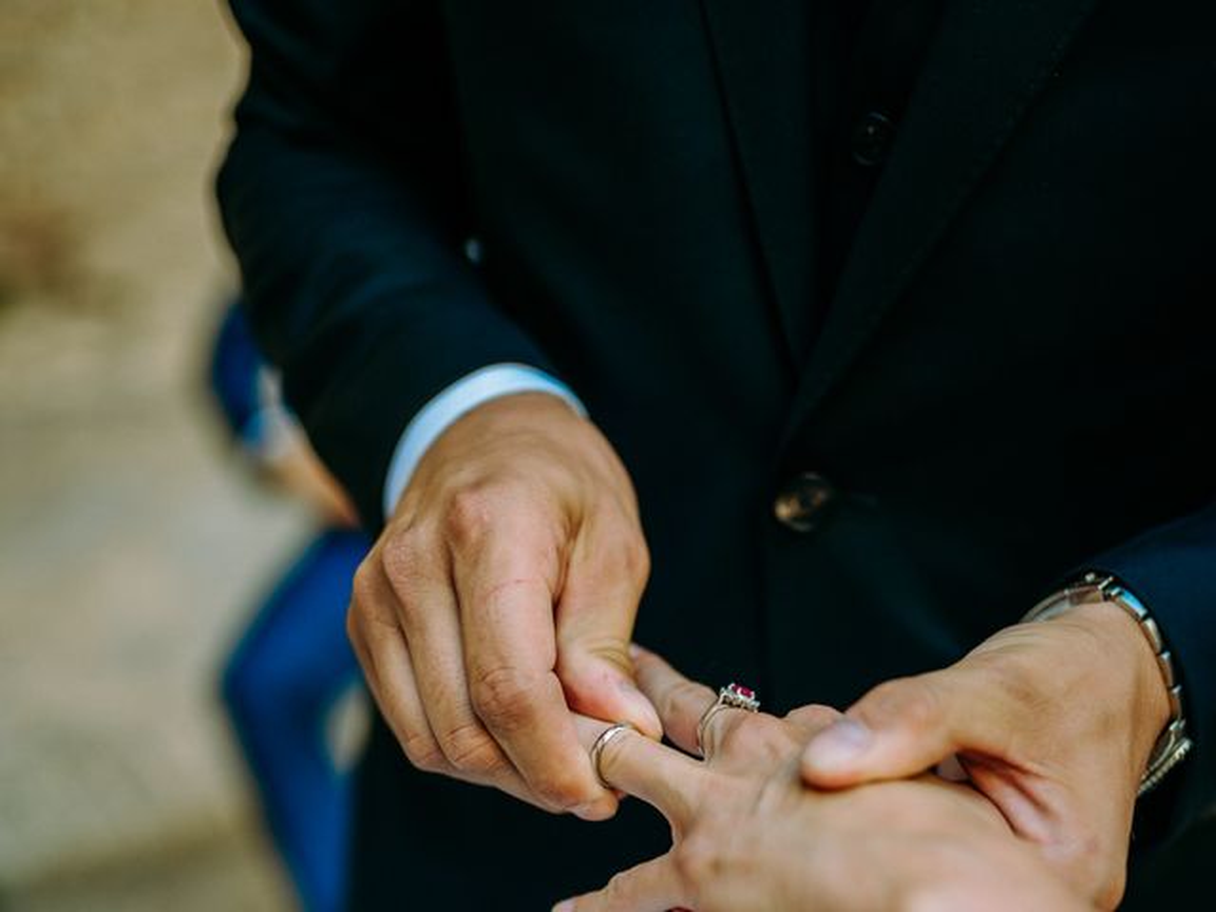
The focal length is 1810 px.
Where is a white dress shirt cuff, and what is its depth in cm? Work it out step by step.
Pixel: (460, 407)
Opposite edges: (384, 481), (536, 369)
Apparent size = √((536 - 384)² + (481 - 369)²) = 189 px
True size ≈ 6.9 cm
Distance = focal length × true size / apparent size = 1810 × 6.9 / 189 = 66.1 cm
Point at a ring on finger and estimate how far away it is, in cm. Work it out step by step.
Pixel: (726, 702)
Opposite edges: (698, 738), (751, 688)
Apparent size = √((751 - 698)² + (738 - 688)²) = 73 px
True size ≈ 2.2 cm
Distance = focal length × true size / apparent size = 1810 × 2.2 / 73 = 54.5 cm
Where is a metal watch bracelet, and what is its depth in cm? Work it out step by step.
Pixel: (1165, 664)
Opposite edges: (1083, 578), (1182, 757)
Apparent size = √((1182 - 1083)² + (757 - 578)²) = 205 px
True size ≈ 6.5 cm
Distance = focal length × true size / apparent size = 1810 × 6.5 / 205 = 57.4 cm
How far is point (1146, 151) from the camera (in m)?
0.566
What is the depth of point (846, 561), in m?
0.641
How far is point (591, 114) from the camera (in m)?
0.637
